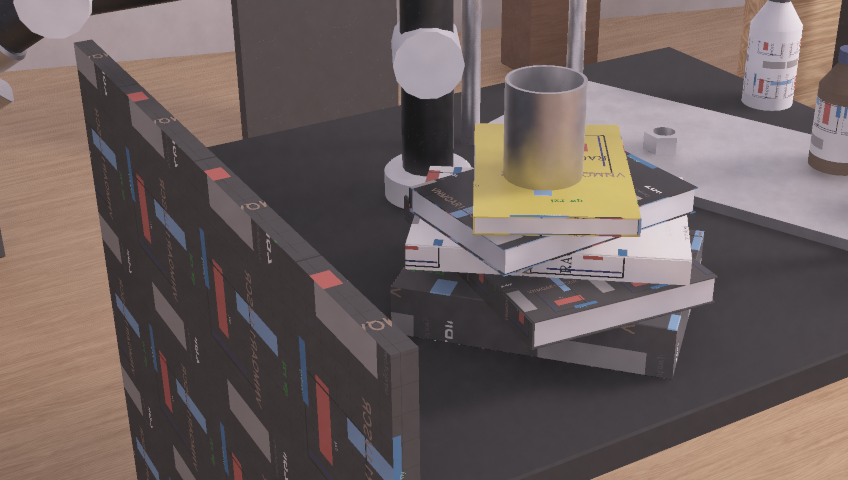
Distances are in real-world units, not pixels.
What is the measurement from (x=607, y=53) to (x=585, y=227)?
8.736 feet

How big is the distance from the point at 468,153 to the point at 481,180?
0.39m

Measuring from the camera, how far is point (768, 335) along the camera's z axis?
1063 millimetres

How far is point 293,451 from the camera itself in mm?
993

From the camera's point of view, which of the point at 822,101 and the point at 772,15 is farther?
the point at 772,15

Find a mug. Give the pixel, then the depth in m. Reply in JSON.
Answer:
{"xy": [544, 127], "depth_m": 0.983}

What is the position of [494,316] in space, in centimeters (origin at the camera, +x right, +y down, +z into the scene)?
(5.8, 6.3, 103.1)

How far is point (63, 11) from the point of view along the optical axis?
115.6 cm

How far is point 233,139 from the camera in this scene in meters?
3.02

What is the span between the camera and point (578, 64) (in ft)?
5.17

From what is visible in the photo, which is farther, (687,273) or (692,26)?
(692,26)

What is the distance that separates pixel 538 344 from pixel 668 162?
464mm

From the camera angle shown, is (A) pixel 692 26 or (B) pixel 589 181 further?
(A) pixel 692 26

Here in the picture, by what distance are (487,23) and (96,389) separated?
6.696ft

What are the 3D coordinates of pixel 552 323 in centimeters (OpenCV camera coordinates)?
(9.9, 6.4, 95.9)

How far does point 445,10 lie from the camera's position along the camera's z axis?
1.20m

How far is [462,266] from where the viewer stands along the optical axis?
1016 mm

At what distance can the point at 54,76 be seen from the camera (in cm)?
342.6
